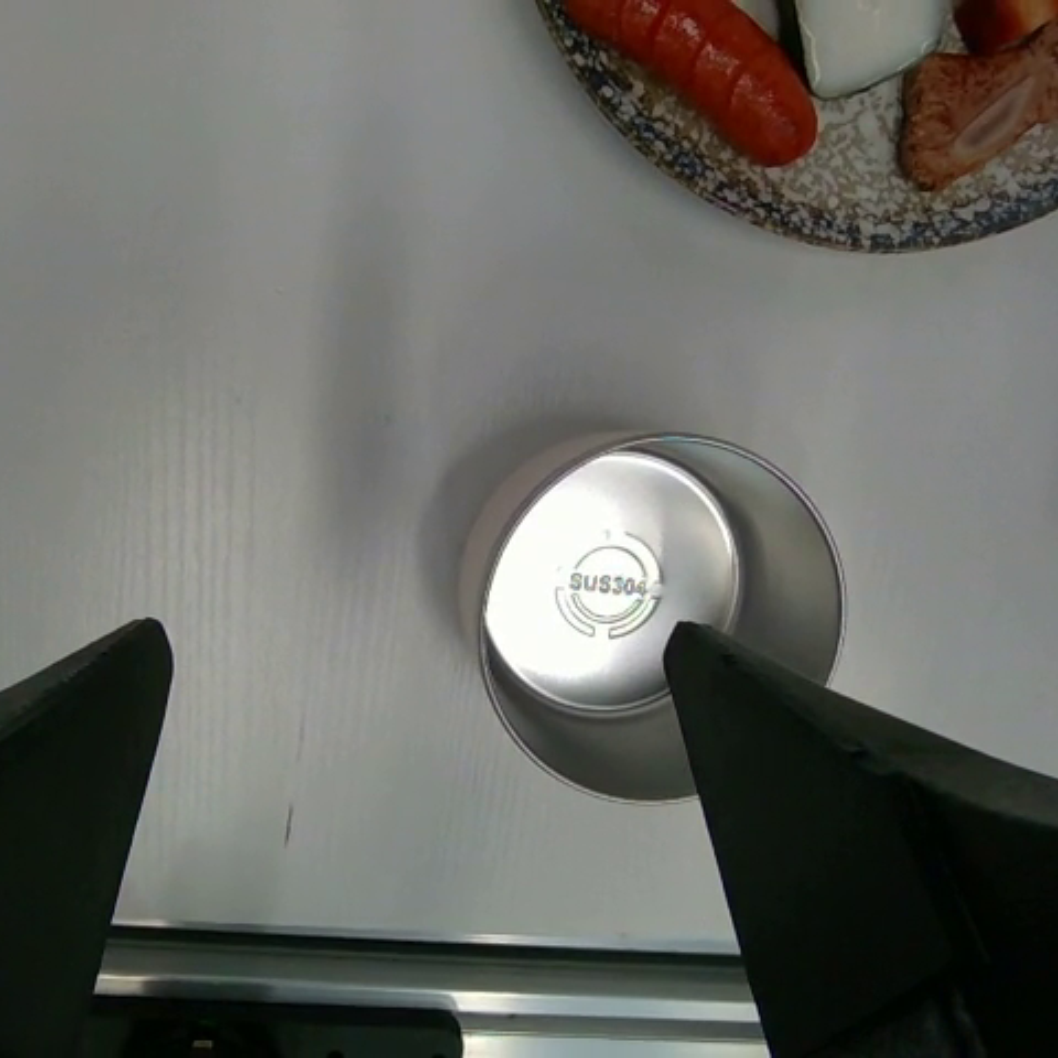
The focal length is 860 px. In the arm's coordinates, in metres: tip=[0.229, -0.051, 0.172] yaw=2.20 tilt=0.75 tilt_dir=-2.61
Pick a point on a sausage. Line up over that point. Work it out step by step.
Sausage: at (704, 45)
Spot straight below the gripper: (386, 536)
Gap right in the picture ≈ 0.094 m
Gap up in the picture ≈ 0.158 m
Picture right, in the arm's axes = (cos(yaw), sin(yaw)) = (cos(2.20), sin(2.20)) = (-0.589, 0.808)
Picture up, in the arm's axes = (-sin(yaw), cos(yaw)) = (-0.808, -0.589)
Move = gap right × picture right + gap up × picture up = 0.094 × (-0.589, 0.808) + 0.158 × (-0.808, -0.589) = (-0.183, -0.017) m
Target = tip + move = (0.229, -0.051) + (-0.183, -0.017) = (0.046, -0.068) m
Length of the move = √((-0.183)² + (-0.017)²) = 0.184 m
Lined up already (within 0.02 m)? 0.184 ≥ 0.02, so no
